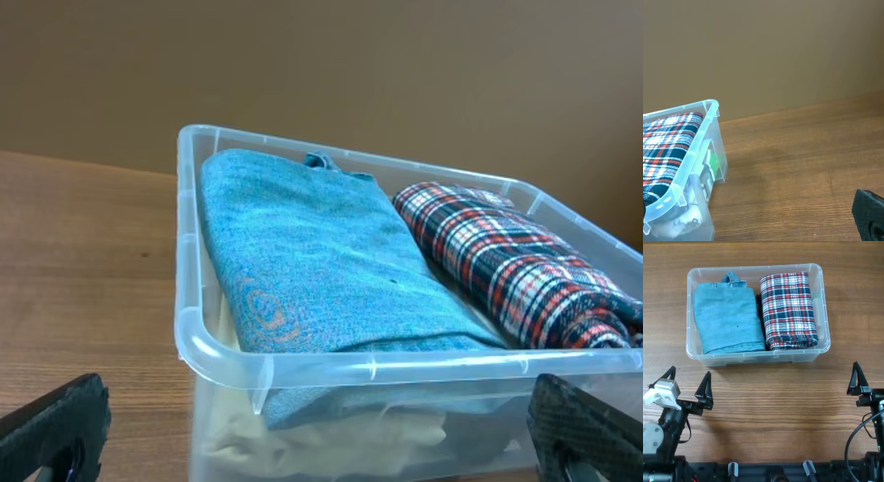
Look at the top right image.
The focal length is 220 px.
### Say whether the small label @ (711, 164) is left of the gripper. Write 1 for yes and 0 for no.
1

